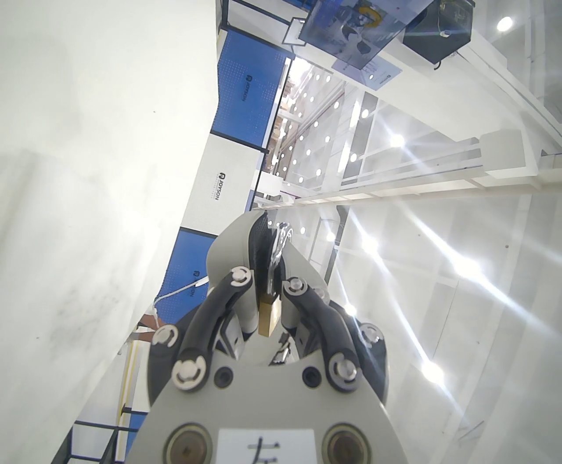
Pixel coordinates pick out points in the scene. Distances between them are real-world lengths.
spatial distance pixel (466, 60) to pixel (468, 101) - 71 centimetres
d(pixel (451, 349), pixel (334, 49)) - 602 centimetres
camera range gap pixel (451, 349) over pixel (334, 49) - 220 centimetres
